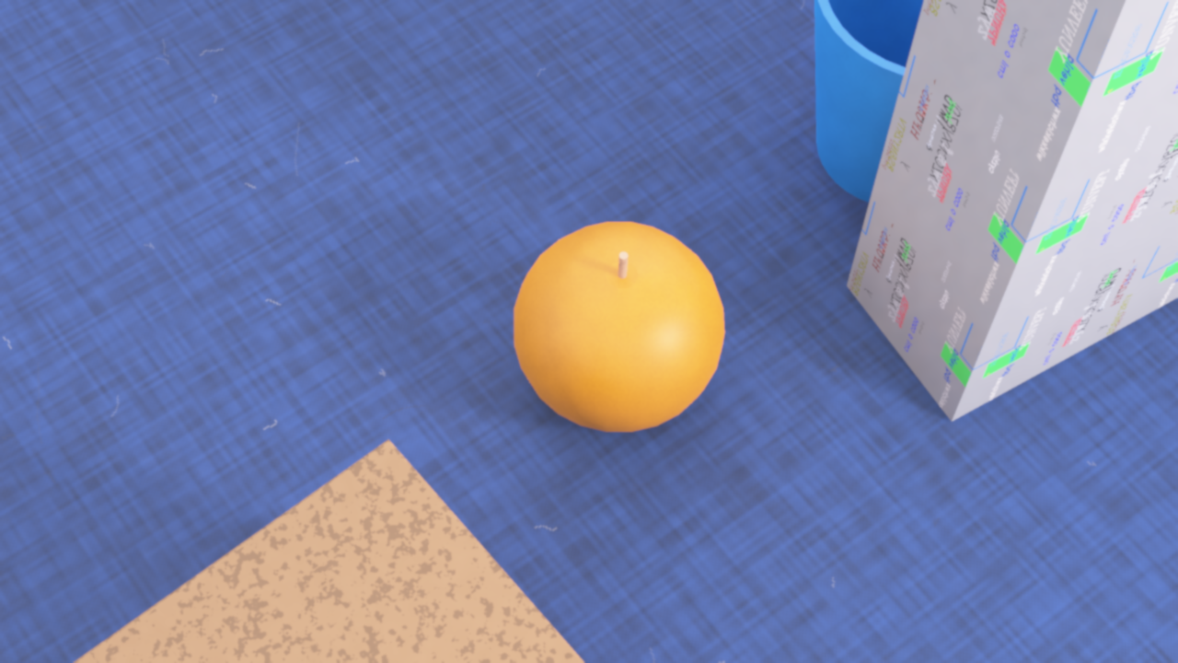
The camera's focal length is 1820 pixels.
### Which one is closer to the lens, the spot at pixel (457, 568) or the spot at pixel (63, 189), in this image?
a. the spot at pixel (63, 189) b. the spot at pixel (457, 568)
b. the spot at pixel (457, 568)

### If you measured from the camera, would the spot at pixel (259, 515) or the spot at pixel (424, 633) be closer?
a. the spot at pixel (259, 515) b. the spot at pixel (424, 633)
b. the spot at pixel (424, 633)

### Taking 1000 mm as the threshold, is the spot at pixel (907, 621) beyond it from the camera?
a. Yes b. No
b. No

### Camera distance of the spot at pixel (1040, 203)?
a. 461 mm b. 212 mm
a. 461 mm

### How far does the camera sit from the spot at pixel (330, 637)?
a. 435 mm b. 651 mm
a. 435 mm

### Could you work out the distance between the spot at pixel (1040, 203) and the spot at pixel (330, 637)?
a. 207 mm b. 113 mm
a. 207 mm

